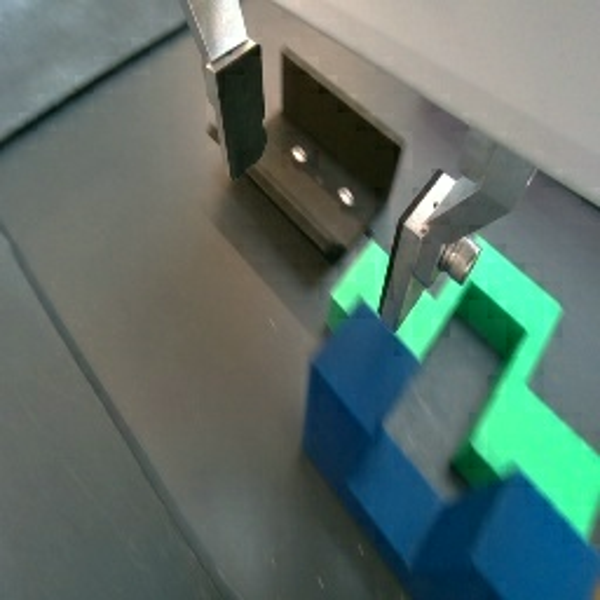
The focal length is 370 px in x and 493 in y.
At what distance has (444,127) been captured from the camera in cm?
33.7

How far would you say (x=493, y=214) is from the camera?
91 mm

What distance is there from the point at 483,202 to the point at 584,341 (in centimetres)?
23.1

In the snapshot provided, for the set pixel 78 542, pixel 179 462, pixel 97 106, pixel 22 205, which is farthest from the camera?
pixel 97 106

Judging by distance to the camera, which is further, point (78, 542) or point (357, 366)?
point (78, 542)

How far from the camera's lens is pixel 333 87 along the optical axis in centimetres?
28.1

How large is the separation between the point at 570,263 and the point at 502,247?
2.02 inches

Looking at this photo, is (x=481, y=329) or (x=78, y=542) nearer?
(x=78, y=542)

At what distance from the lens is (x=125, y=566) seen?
0.168 meters

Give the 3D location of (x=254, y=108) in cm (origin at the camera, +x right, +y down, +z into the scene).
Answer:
(-1.5, -5.5, 13.9)

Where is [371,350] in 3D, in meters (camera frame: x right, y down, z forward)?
(0.030, 0.014, 0.139)

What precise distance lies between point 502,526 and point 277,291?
0.178m

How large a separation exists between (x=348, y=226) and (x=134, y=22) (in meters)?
0.271

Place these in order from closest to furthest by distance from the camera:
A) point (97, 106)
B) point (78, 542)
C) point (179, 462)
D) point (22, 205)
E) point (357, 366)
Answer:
point (357, 366) < point (78, 542) < point (179, 462) < point (22, 205) < point (97, 106)

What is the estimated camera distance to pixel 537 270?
10.91 inches

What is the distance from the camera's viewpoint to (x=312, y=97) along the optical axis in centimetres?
29.5

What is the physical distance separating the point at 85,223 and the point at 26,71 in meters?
0.132

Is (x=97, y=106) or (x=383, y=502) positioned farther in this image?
(x=97, y=106)

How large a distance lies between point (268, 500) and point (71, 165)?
26.6cm

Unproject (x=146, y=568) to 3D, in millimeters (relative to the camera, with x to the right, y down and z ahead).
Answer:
(-70, 96, 173)

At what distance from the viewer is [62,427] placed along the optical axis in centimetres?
19.6

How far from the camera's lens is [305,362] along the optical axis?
0.244 metres

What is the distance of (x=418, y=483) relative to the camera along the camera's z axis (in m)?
0.182
